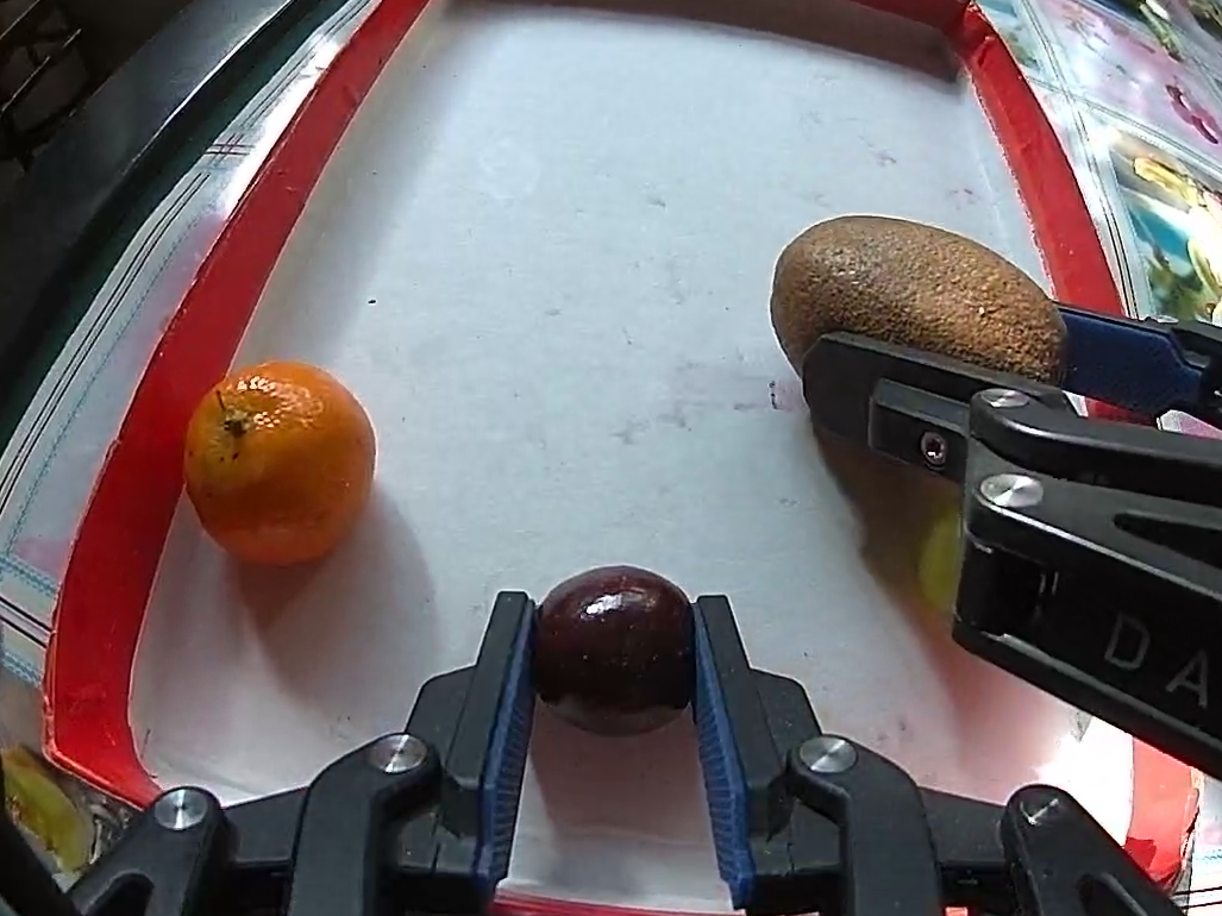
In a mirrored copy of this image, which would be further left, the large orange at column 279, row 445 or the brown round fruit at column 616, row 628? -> the brown round fruit
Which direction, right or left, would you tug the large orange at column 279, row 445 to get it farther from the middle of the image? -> left
